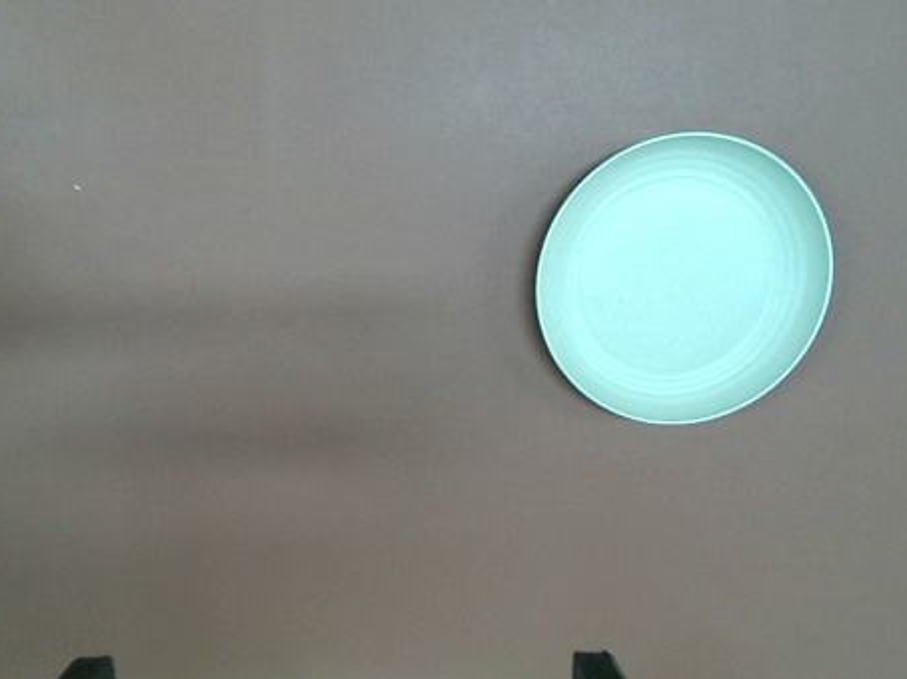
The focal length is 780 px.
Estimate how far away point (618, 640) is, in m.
0.701
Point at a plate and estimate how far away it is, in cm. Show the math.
Location: (682, 288)
Opposite edges: (536, 278), (832, 278)
Span in the image = 832 − 536 = 296 px
True span ≈ 22.3 cm
Depth = focal length × true span ÷ span in the image = 780 × 22.3 ÷ 296 = 58.8 cm
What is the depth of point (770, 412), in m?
0.635
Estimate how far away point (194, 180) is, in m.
0.612
